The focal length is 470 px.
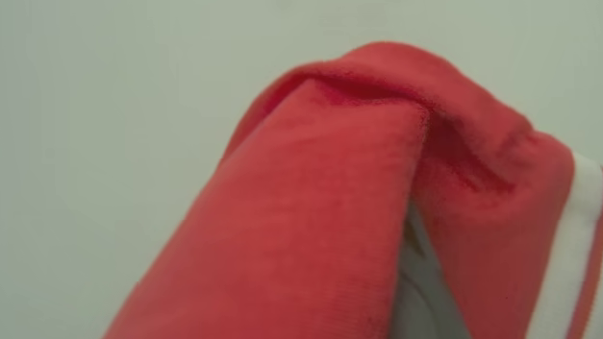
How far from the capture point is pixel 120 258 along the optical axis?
43.7 centimetres

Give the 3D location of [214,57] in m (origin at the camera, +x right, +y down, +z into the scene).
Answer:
(-0.076, -0.103, 0.449)

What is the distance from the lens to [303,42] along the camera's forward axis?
476mm

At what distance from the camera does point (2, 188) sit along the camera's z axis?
1.314 ft

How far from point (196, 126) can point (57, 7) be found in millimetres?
140

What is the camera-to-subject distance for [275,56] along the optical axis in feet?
1.535

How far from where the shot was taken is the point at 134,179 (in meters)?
0.433

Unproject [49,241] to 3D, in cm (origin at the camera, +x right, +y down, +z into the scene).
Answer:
(-20.1, 5.9, 41.7)

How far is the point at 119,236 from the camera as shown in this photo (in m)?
0.434

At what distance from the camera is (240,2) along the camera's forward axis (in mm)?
451

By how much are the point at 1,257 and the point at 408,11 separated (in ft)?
1.451

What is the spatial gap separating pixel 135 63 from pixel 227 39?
82 mm

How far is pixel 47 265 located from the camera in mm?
417

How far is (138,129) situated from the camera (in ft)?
1.414

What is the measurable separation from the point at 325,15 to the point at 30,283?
1.160 feet

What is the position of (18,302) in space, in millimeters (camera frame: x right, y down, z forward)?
(-223, 106, 411)

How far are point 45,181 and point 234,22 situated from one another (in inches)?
8.18

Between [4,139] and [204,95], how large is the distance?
15.5cm
